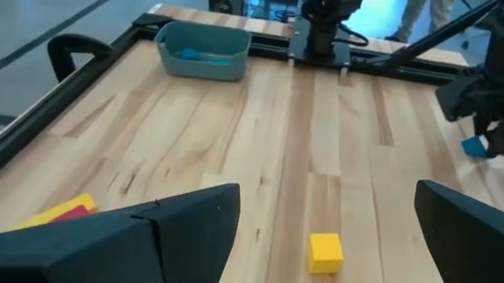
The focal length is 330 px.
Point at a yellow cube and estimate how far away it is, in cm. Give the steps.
Position in the image: (324, 255)
Edges: (325, 234), (325, 273)
Size in the image = 273 - 234 = 39 px
Real size ~ 3.9 cm
Depth = focal length * real size / size in the image = 330 * 3.9 / 39 = 33.0 cm
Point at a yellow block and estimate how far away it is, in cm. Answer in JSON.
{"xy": [83, 200], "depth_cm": 34.2}
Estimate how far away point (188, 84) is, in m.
0.555
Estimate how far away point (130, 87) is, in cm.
52.4
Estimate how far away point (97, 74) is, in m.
0.532
